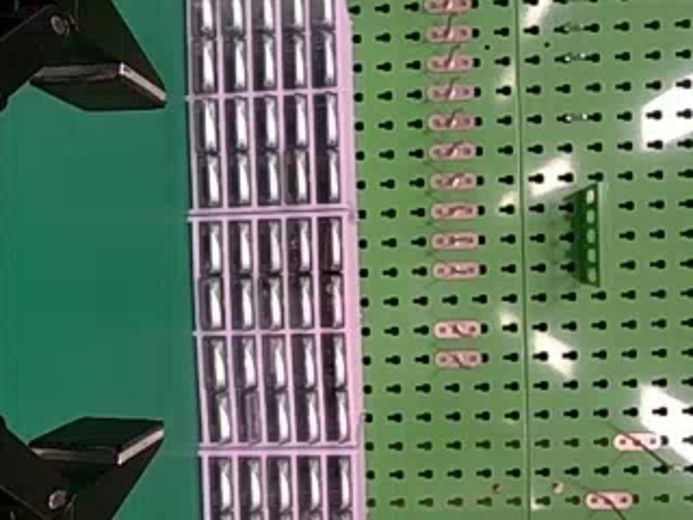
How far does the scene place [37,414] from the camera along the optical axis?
424 millimetres

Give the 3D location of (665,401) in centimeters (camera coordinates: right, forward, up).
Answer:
(53.5, 73.5, -23.8)

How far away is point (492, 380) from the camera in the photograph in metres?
0.772

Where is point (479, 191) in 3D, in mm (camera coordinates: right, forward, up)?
(225, 773, 115)

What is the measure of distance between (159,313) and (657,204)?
78.6 cm

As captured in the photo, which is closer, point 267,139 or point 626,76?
point 267,139

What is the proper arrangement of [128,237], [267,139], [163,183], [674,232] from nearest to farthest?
[128,237] → [163,183] → [267,139] → [674,232]

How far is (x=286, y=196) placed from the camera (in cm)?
65.6

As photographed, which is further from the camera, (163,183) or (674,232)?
(674,232)

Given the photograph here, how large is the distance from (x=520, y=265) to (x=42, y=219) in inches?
25.72

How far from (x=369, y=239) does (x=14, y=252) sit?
50.0 cm

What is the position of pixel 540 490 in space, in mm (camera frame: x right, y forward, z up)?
(329, 762, -392)

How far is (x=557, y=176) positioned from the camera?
0.757 metres

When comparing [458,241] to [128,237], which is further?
[458,241]

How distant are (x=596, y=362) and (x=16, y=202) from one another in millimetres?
805

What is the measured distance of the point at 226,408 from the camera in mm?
665

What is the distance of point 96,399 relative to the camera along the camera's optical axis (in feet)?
1.602

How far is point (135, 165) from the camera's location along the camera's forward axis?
0.561 m

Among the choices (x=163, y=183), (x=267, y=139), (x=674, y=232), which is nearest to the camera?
(x=163, y=183)

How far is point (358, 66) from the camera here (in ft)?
2.643

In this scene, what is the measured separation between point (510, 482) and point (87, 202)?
0.746 m

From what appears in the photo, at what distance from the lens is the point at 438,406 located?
2.570ft

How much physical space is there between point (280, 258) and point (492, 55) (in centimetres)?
49.3
